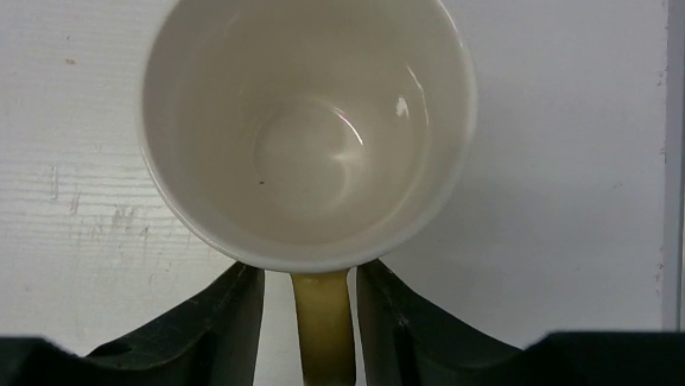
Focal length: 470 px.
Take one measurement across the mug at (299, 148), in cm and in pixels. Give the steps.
True size ≈ 7.5 cm
Edge pixels: (145, 71), (434, 216)
Apparent size = √((434 - 145)² + (216 - 71)²) = 323 px
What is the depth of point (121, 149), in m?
0.208
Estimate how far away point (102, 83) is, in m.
0.210
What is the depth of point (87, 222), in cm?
20.6
